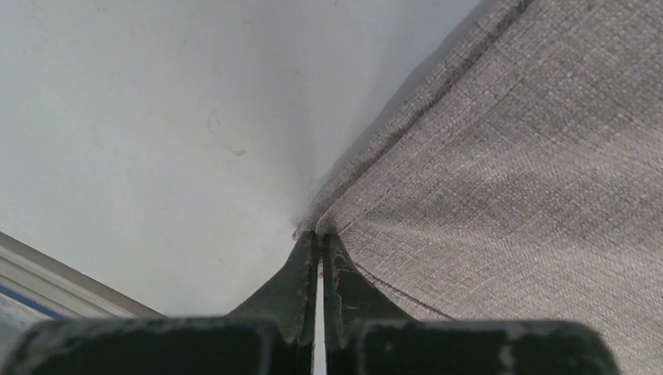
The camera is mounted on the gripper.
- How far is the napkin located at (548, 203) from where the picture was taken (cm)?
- 11.8 cm
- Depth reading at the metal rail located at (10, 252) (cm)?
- 24.7 cm
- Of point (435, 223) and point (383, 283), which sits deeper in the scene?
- Point (383, 283)
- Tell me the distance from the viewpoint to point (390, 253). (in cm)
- 15.0 cm
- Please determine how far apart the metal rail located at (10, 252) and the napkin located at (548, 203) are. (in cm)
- 28.6 cm
